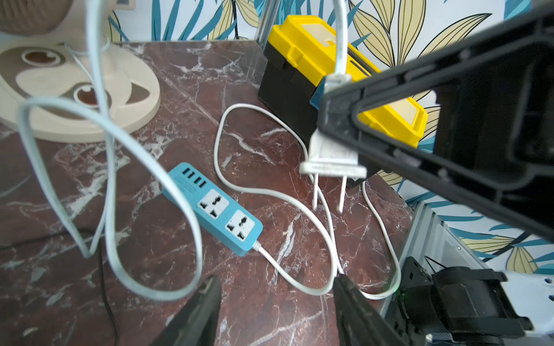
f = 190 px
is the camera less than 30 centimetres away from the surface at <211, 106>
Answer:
no
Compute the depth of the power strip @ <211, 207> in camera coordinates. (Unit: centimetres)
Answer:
The power strip @ <211, 207> sits about 28 centimetres away.
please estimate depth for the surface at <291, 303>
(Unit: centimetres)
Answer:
Somewhere near 29 centimetres.
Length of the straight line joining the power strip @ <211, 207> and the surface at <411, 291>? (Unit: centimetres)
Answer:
About 37 centimetres apart.
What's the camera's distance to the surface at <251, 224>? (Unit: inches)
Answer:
About 12 inches.
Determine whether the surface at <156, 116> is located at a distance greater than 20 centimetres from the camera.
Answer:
yes
